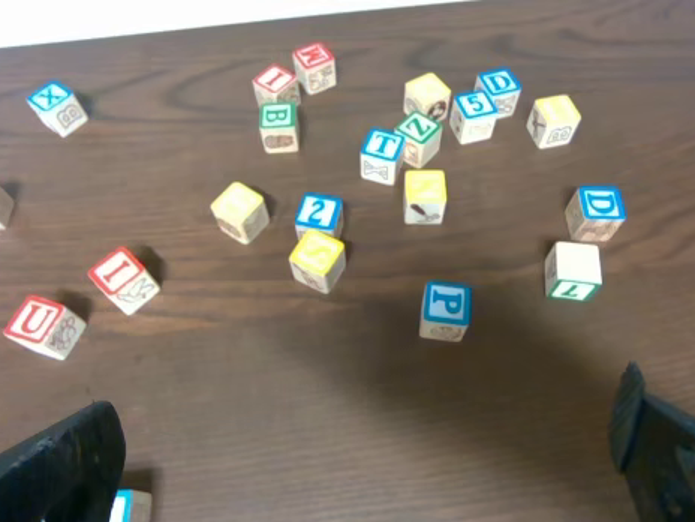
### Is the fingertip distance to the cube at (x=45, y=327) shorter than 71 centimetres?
Yes.

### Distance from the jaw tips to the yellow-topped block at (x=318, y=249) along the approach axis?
Around 24.4 centimetres to go.

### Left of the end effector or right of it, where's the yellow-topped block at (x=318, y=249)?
Left, that's it.

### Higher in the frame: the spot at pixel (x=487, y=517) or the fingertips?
In the frame, the fingertips appear higher than the spot at pixel (x=487, y=517).

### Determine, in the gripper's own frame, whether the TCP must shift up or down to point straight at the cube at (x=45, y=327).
To aim directly at the cube at (x=45, y=327), the end effector must shift, in its own frame, down.

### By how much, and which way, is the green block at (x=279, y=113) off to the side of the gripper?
7.2 centimetres to the left, roughly.

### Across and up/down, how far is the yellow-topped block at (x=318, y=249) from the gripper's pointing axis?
It's 3.2 centimetres to the left and 5.9 centimetres down.

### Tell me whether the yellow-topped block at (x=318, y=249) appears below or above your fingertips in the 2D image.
In the 2D image, the yellow-topped block at (x=318, y=249) is above the fingertips.

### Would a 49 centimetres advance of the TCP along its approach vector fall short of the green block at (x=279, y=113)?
No.

